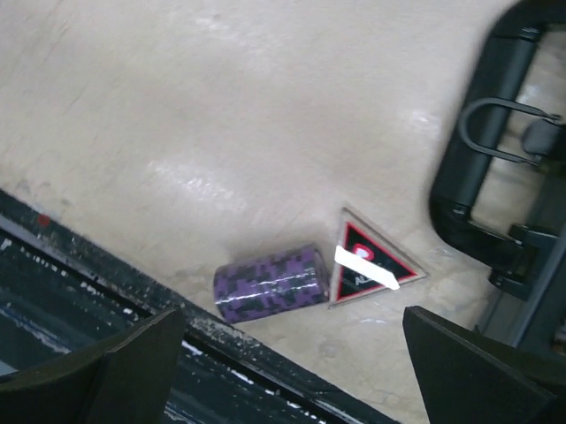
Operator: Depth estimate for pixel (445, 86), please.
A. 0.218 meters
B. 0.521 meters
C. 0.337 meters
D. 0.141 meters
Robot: A
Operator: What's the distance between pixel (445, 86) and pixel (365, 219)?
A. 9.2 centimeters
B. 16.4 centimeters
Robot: A
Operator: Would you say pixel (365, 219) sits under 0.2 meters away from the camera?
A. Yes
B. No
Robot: B
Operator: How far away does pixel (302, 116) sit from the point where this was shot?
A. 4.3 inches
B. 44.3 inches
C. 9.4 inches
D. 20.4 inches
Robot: C
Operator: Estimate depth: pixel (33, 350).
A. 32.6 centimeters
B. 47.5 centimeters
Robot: A
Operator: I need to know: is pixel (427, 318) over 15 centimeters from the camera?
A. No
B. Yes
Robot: A
